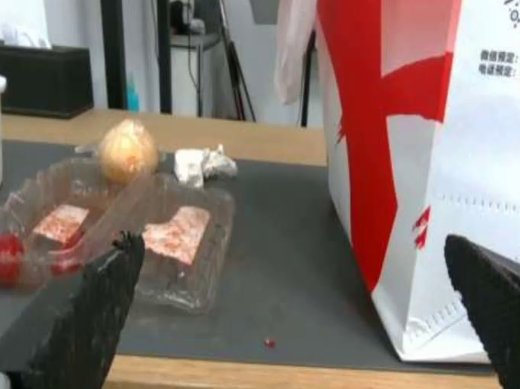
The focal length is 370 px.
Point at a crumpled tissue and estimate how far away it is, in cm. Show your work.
Position in the image: (204, 164)
Endpoints: (173, 170), (235, 163)
Size in the image = sqrt((235 - 173)**2 + (170 - 163)**2) = 62 px
True size ~ 8.7 cm
Depth = focal length * true size / size in the image = 370 * 8.7 / 62 = 51.9 cm
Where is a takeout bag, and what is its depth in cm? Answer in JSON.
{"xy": [484, 149], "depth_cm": 22.3}
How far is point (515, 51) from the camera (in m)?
0.205
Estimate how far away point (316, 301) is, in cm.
33.1
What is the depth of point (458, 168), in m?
0.229
